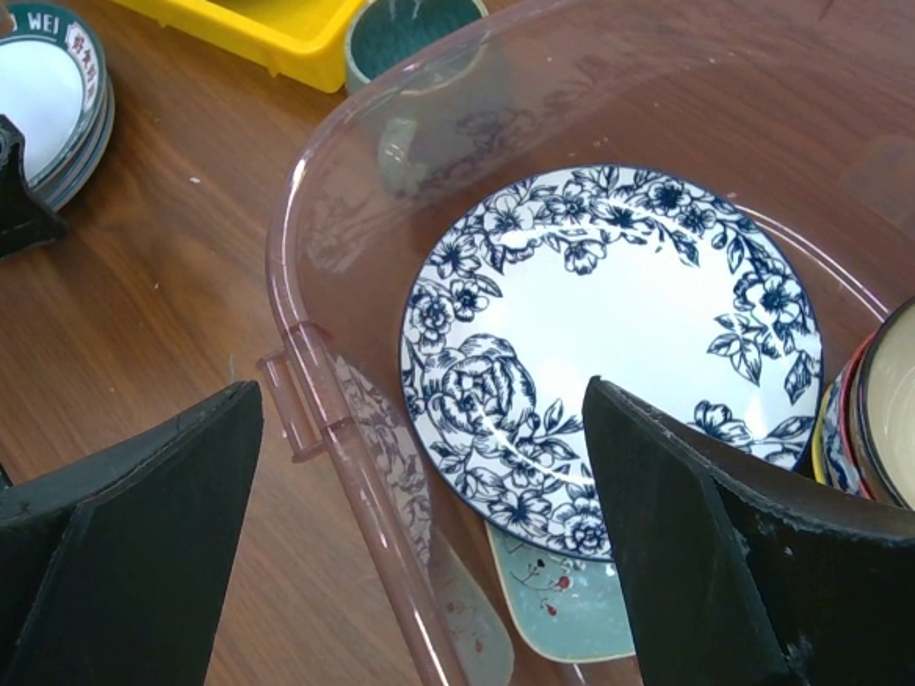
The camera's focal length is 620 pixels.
**Please report the left/right offset of the plastic bin at (749,74) from the gripper. Give it in mm.**
right 165

**What's the lateral misalignment of the blue-patterned plate at (624,274) relative to the jaws, in mm?**
right 114

**From the fingertips, how far forward (along the gripper axis) is the blue-patterned plate at (624,274), in mm? Just the number.**
162

